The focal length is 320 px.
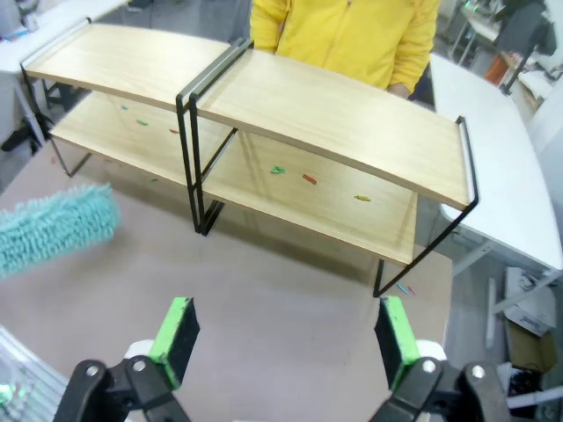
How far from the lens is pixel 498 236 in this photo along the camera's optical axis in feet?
2.591

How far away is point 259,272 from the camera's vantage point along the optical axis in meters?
0.647

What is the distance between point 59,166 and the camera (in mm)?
711

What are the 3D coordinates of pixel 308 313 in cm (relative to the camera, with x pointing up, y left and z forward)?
(-19.1, -5.3, 61.2)

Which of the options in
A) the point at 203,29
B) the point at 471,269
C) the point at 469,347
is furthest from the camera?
the point at 203,29

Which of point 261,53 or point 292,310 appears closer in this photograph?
point 261,53

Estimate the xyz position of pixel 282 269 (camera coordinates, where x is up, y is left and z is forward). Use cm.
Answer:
(-10.8, -0.2, 65.7)

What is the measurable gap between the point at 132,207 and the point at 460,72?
1.629m

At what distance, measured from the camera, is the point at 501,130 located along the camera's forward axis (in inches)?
44.05

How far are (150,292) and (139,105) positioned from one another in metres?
0.414

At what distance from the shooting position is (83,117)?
605 millimetres

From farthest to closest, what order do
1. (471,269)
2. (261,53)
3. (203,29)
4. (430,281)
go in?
(203,29), (471,269), (430,281), (261,53)

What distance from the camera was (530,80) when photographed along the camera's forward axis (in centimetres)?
153.4

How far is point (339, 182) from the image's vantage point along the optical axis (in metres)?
0.596

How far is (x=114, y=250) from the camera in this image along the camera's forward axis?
0.620 m

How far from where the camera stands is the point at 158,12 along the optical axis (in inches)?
119.56

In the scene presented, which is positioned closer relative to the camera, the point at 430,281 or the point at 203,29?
the point at 430,281

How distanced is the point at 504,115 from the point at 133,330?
5.486 feet

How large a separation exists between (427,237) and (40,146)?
7.896 ft

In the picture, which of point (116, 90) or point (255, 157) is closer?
point (116, 90)

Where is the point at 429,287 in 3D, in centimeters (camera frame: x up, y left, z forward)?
(-16.3, -34.7, 67.6)

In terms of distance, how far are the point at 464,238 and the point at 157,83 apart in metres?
1.819

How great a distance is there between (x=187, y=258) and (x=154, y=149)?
0.760 ft
